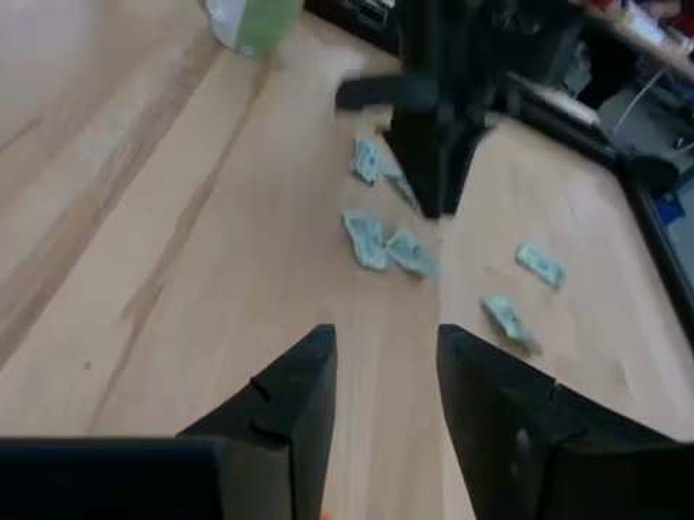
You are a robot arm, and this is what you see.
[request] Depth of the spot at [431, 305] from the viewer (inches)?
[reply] The spot at [431, 305] sits about 13.9 in away.
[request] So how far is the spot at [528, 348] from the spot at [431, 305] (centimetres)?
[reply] Just about 8.9 cm.
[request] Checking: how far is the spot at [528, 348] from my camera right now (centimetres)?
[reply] 36.9 cm.
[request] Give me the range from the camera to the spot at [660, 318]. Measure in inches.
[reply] The depth is 19.2 in.
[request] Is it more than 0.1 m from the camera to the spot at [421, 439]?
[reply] Yes
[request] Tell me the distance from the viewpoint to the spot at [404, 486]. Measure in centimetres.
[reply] Estimated at 25.7 cm.
